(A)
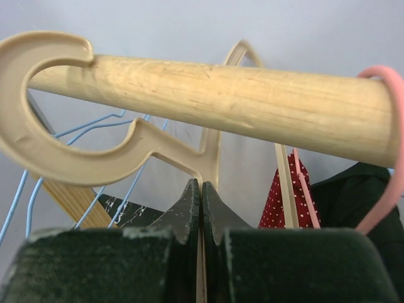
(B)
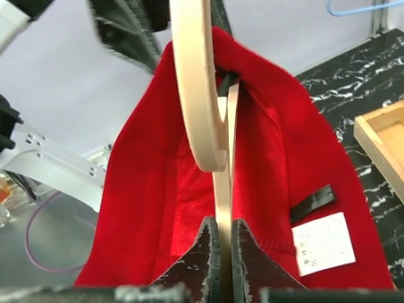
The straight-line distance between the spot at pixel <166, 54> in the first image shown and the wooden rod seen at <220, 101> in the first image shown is 320 millimetres.
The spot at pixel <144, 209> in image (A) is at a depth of 774 millimetres.
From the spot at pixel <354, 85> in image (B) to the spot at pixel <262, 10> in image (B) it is 281 millimetres.
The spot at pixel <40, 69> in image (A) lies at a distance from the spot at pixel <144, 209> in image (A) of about 705 millimetres.
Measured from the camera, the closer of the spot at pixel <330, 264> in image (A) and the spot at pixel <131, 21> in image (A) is the spot at pixel <330, 264> in image (A).
